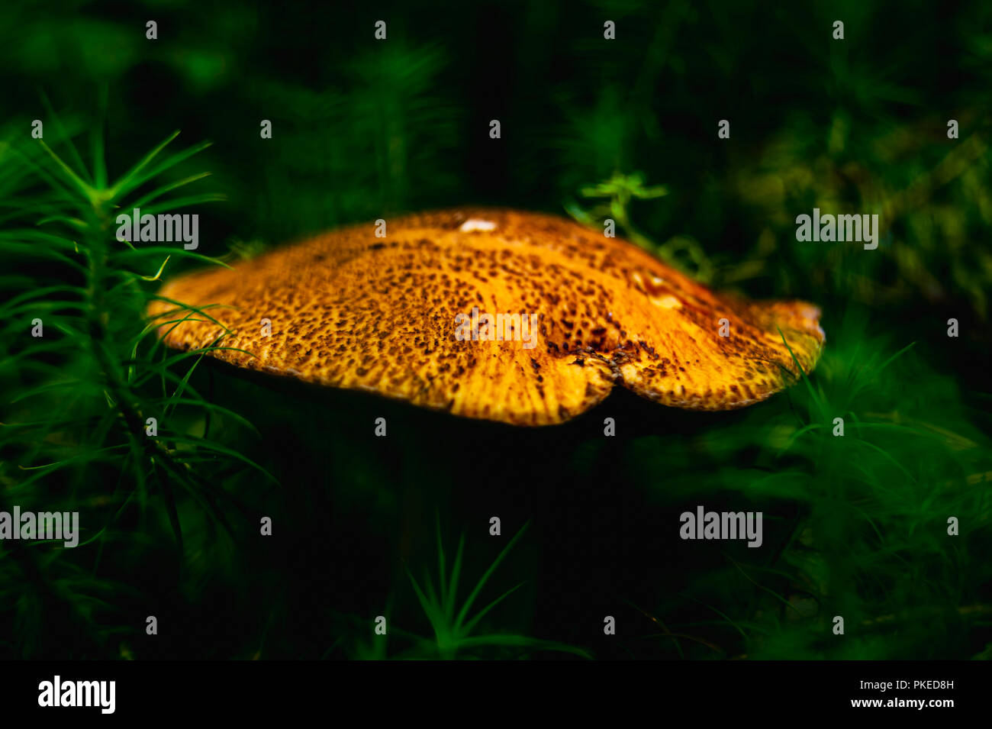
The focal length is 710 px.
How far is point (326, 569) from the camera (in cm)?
9.9
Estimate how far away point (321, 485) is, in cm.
10.9
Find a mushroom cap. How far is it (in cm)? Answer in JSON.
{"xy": [496, 272], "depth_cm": 8.6}
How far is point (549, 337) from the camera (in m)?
0.081
